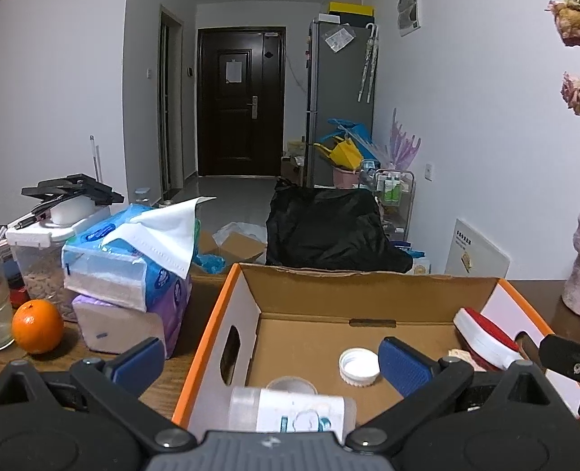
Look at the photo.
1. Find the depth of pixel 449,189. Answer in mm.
Its depth is about 1457 millimetres.
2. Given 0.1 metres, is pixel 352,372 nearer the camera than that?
no
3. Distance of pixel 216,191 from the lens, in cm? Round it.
378 centimetres from the camera.
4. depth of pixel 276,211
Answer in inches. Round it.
Somewhere near 54 inches.
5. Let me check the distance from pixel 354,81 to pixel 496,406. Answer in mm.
About 2936 millimetres.
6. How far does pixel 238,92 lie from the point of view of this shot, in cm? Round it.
418 centimetres or so.
